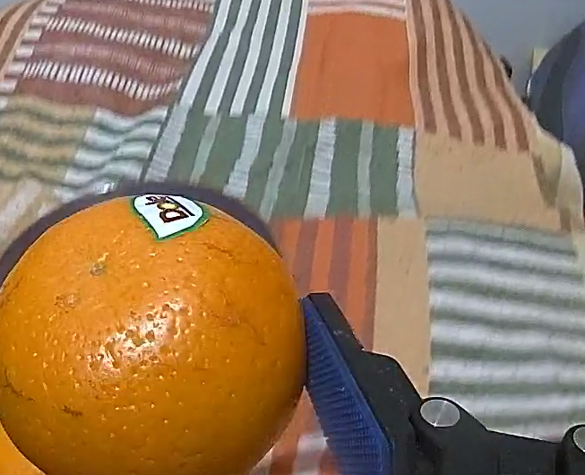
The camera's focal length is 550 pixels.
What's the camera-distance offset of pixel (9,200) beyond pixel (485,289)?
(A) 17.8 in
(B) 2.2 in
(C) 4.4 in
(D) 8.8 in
B
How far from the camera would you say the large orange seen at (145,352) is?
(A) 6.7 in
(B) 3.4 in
B
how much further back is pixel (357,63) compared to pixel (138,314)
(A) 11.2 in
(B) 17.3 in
B
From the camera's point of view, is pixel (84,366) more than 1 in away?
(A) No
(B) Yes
B
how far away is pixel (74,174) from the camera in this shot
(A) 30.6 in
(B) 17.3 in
B
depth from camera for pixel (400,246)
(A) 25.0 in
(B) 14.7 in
B
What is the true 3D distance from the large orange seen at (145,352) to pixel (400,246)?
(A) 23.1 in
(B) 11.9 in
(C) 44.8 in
B
